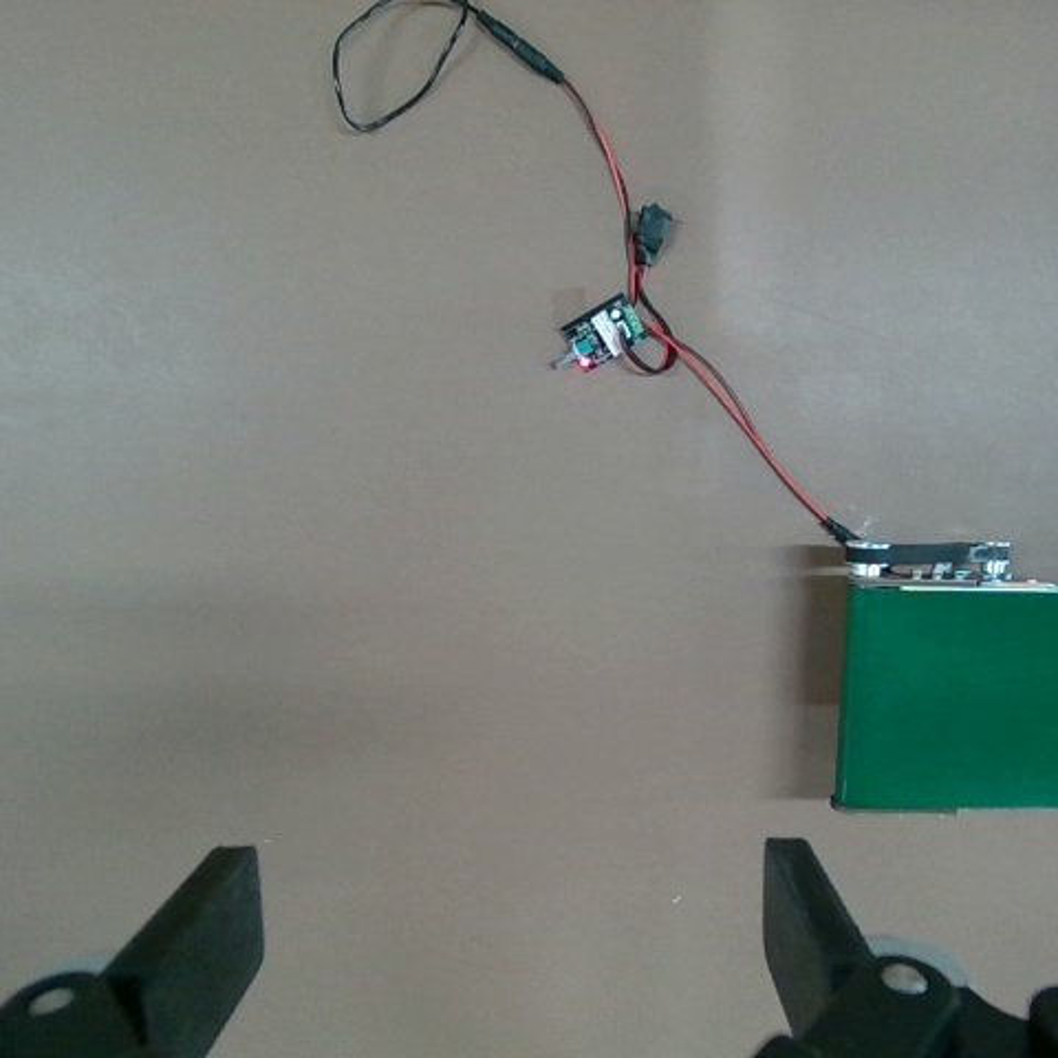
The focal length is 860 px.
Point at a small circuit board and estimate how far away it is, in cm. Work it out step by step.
Pixel: (611, 329)
Endpoints: (554, 363), (636, 315)
Size in pixels = √((636 − 554)² + (363 − 315)²) = 95 px
True size ≈ 6.4 cm
Distance = focal length × true size / size in pixels = 860 × 6.4 / 95 = 57.9 cm
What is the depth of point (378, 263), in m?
0.579
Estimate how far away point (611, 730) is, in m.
0.622
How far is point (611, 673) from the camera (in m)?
0.618
